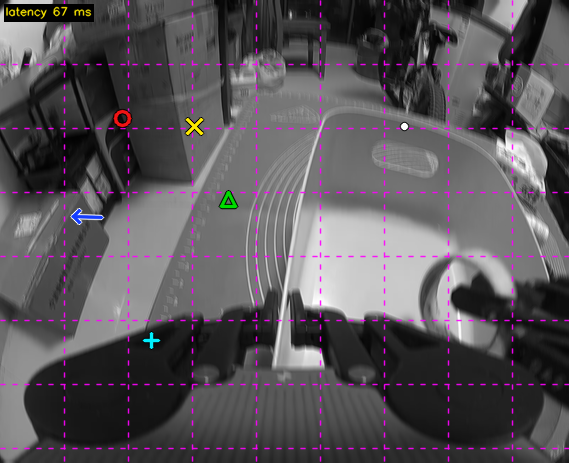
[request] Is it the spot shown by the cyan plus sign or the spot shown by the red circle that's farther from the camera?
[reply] spot shown by the red circle
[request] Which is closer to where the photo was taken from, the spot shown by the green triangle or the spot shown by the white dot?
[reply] spot shown by the white dot
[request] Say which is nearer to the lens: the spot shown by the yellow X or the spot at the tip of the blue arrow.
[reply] spot at the tip of the blue arrow
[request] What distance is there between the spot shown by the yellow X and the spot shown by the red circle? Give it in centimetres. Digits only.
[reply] 29.3
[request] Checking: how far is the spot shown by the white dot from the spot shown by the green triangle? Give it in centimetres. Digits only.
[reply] 21.9
